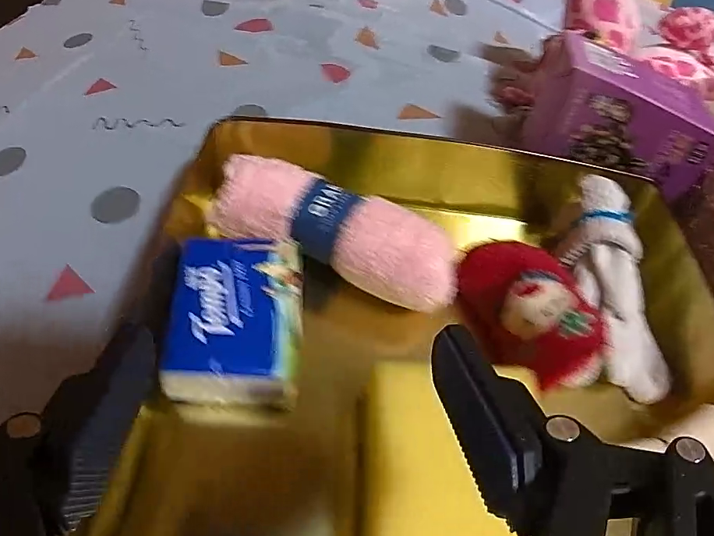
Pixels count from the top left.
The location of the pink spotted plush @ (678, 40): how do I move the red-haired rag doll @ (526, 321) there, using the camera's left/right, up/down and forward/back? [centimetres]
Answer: right by 24.2 cm / up by 19.5 cm / forward by 11.6 cm
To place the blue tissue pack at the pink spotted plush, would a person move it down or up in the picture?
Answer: up
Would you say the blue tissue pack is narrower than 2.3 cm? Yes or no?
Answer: no
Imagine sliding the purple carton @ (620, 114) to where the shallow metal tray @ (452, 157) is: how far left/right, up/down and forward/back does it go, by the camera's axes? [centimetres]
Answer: left by 10.0 cm / down by 2.6 cm / forward by 2.8 cm
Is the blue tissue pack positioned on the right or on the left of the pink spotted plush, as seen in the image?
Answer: left
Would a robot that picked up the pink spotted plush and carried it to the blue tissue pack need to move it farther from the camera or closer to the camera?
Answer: closer
